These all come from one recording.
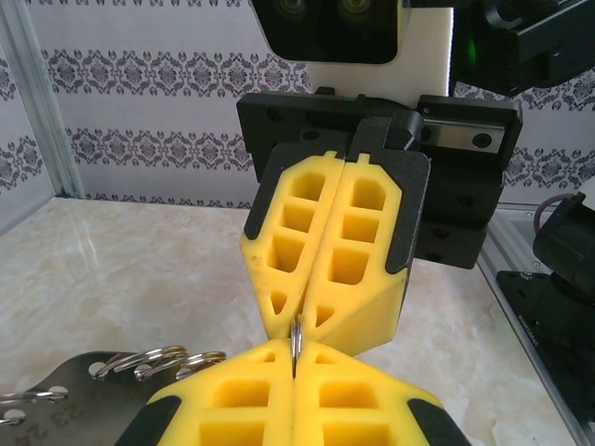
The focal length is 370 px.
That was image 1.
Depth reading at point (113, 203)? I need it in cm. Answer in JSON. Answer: {"value_cm": 64.9}
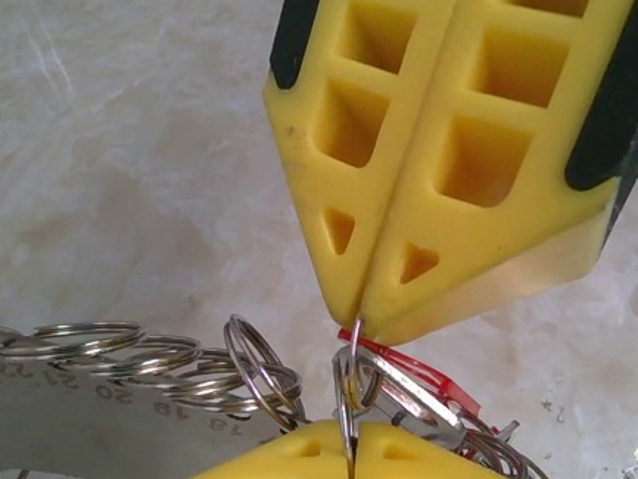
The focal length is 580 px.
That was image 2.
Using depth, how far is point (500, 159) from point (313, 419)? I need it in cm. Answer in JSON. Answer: {"value_cm": 26.7}
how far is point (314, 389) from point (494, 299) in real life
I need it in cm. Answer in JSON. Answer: {"value_cm": 25.5}
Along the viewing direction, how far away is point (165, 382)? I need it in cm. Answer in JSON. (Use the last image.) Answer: {"value_cm": 10.8}
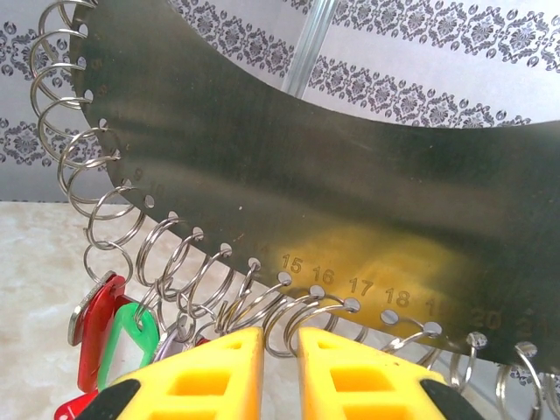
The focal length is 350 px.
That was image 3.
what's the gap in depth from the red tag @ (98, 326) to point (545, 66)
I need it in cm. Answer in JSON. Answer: {"value_cm": 36.0}
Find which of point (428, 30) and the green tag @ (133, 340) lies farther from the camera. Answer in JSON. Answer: {"value": "point (428, 30)"}
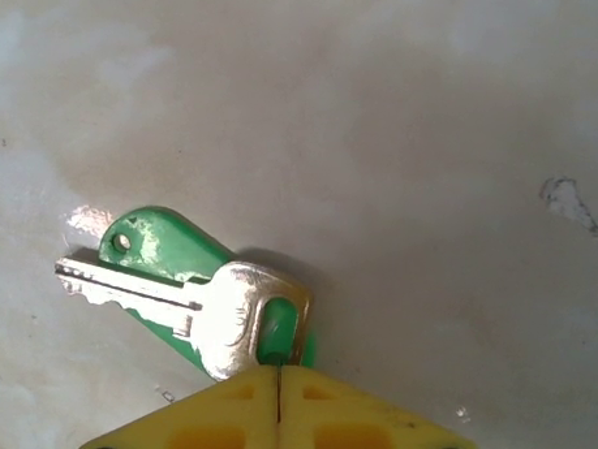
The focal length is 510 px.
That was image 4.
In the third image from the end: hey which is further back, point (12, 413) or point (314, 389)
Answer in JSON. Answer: {"value": "point (314, 389)"}
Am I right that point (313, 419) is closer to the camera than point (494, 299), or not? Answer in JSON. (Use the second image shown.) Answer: {"value": false}
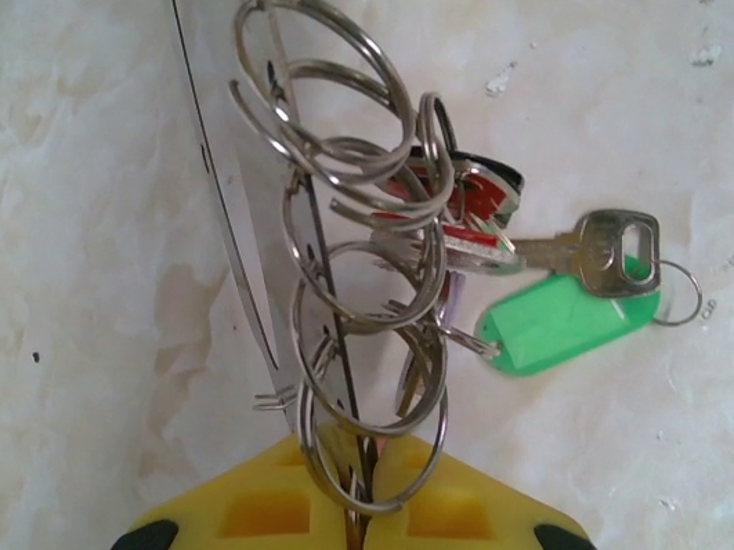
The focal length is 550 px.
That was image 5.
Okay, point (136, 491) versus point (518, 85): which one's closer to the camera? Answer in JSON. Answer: {"value": "point (518, 85)"}
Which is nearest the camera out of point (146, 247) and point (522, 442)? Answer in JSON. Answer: {"value": "point (522, 442)"}
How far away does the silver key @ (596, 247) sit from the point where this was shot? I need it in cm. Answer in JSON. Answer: {"value_cm": 14.8}
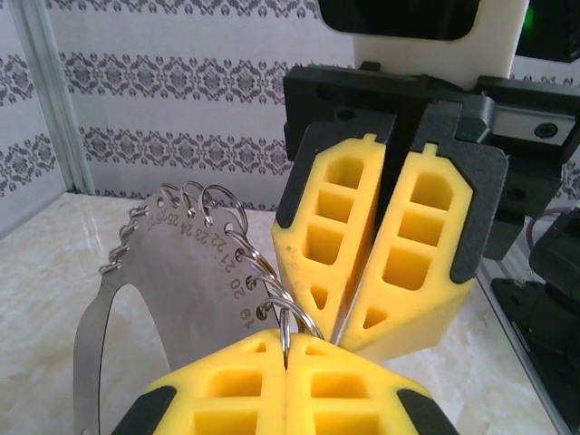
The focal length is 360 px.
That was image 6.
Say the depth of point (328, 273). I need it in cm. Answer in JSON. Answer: {"value_cm": 9.7}
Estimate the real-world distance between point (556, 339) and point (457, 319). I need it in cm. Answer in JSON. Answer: {"value_cm": 9.6}
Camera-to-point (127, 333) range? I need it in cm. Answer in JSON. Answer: {"value_cm": 39.4}
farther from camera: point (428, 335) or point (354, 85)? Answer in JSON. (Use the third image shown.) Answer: {"value": "point (354, 85)"}
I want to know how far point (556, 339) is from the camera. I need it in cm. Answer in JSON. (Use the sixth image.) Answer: {"value_cm": 37.0}
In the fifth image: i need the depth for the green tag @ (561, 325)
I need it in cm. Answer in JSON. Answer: {"value_cm": 14.8}
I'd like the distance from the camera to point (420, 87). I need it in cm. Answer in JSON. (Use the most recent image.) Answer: {"value_cm": 11.5}
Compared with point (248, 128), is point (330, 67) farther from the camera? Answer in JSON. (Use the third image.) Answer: {"value": true}
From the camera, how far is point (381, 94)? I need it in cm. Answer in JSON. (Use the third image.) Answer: {"value_cm": 65.9}
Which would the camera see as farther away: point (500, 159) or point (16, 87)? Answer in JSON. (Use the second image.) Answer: {"value": "point (16, 87)"}
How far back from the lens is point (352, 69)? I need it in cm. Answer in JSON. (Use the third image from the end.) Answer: {"value_cm": 8.8}
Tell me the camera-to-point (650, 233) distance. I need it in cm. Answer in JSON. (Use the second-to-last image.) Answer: {"value_cm": 14.6}
